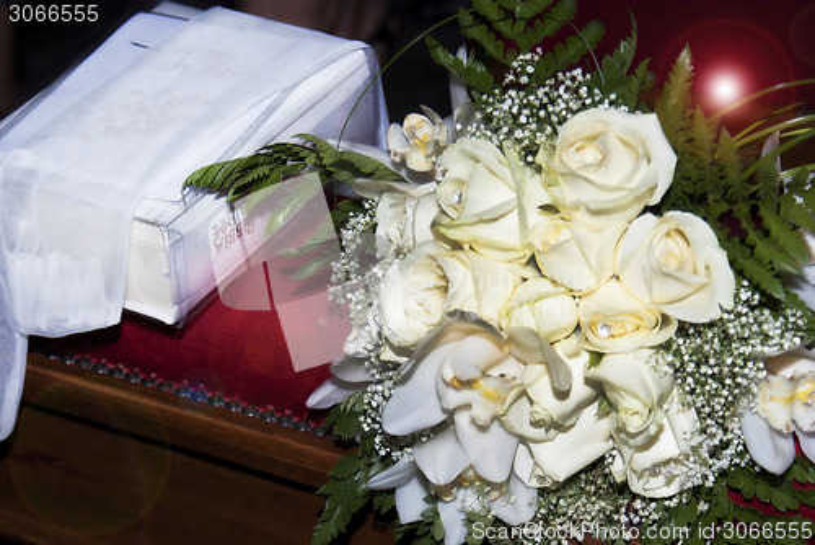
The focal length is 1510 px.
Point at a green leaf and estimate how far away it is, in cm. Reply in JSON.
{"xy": [675, 97], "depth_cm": 82.1}
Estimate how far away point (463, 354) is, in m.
0.793
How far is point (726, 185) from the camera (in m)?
0.816
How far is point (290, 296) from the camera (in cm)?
99.7
